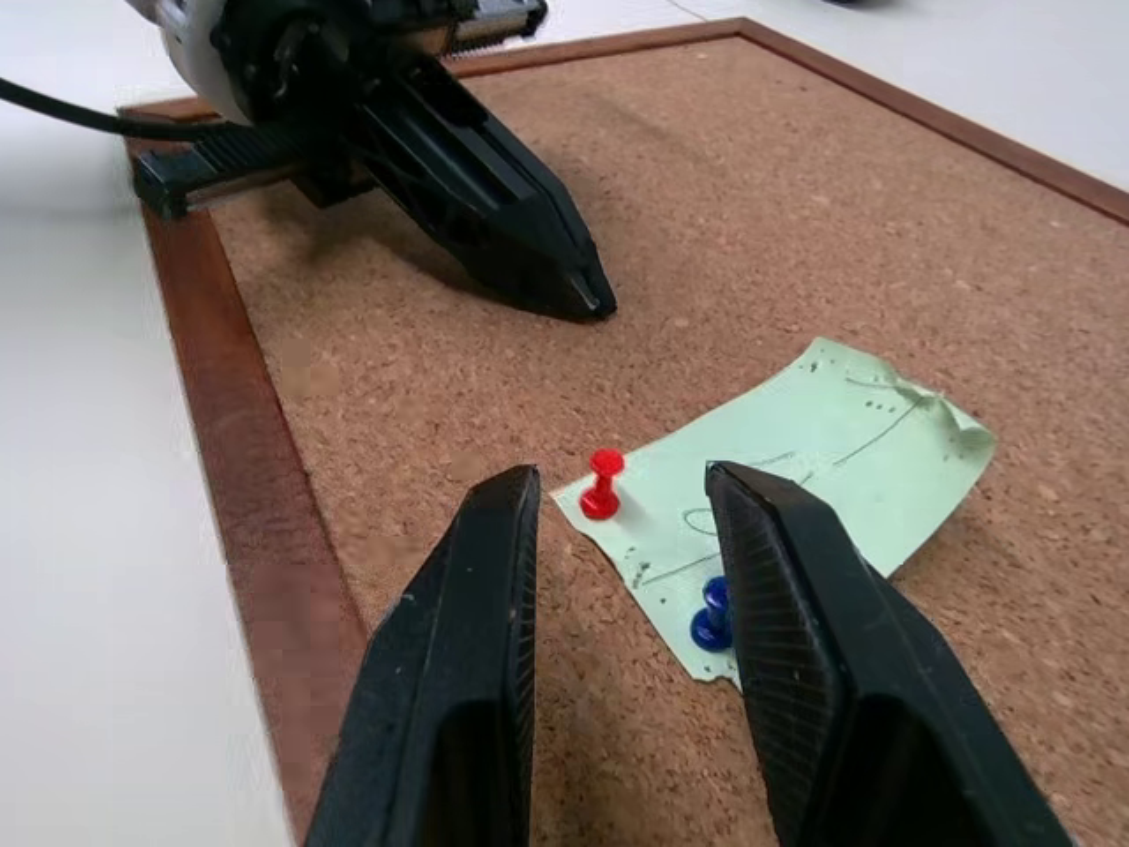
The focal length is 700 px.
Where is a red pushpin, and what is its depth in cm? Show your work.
Location: (604, 484)
Opposite edges: (596, 520), (607, 448)
Apparent size = sqrt((607 - 596)**2 + (520 - 448)**2) = 73 px
Real size ~ 1.4 cm
Depth = focal length * real size / apparent size = 700 * 1.4 / 73 = 13.4 cm
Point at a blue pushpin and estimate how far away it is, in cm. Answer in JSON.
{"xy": [711, 618], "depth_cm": 11.5}
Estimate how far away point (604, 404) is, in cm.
15.5
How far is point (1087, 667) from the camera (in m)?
0.12
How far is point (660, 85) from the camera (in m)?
0.29
